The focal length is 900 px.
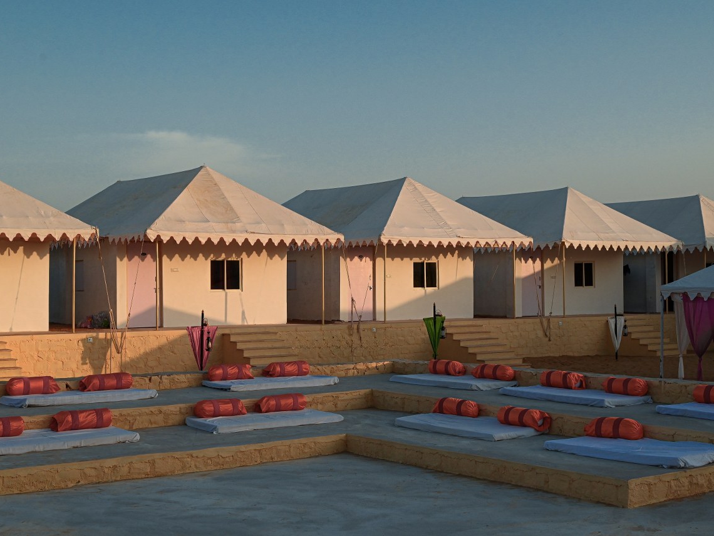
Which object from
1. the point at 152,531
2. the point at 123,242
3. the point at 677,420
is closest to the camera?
the point at 152,531

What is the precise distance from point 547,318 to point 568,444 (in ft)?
44.7

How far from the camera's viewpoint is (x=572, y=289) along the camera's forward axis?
27.4 meters

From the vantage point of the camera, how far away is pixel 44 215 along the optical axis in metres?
18.4

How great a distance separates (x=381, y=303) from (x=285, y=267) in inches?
122

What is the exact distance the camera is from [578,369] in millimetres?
21443

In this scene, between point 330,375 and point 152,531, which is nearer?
point 152,531

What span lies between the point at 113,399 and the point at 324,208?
13.6 meters

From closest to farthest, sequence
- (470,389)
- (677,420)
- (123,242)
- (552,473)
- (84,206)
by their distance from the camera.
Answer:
(552,473)
(677,420)
(470,389)
(123,242)
(84,206)

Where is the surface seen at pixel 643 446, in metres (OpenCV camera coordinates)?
(3.31, 2.06, 10.41)

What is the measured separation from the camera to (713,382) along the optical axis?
14.9 metres

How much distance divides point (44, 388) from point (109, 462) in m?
4.63

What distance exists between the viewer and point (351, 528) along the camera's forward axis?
26.9 ft

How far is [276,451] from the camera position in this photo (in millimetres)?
11496

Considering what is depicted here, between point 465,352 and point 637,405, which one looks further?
point 465,352

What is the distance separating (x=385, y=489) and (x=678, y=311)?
9150mm

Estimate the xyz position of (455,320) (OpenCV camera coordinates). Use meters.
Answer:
(2.54, 1.36, 23.30)

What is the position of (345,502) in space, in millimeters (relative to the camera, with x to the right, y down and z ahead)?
(-118, 2386, 9221)

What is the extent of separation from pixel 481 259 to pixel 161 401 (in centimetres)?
1551

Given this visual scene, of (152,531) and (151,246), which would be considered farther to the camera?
(151,246)

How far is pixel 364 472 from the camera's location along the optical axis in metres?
10.8

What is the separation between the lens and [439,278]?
2485 centimetres

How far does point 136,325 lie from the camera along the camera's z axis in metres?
21.1
